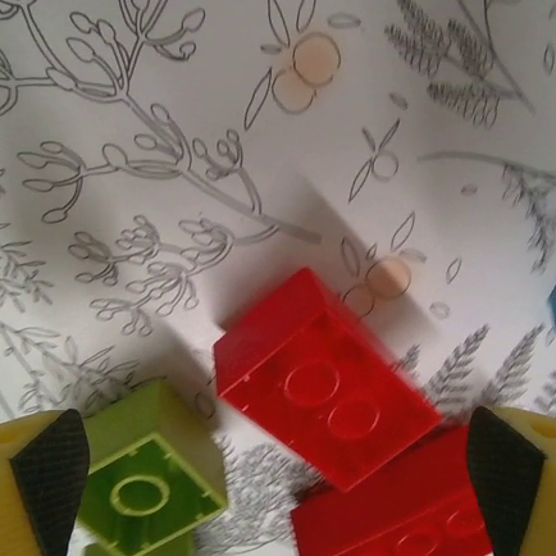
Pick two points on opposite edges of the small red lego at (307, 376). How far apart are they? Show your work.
Actual span ≈ 5.1 cm
Edges: (247, 314), (388, 459)
Span in the image = sqrt((388 - 247)^2 + (459 - 314)^2) = 202 px
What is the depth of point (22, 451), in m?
0.073
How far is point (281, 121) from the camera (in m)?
0.110
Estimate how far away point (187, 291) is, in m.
0.123
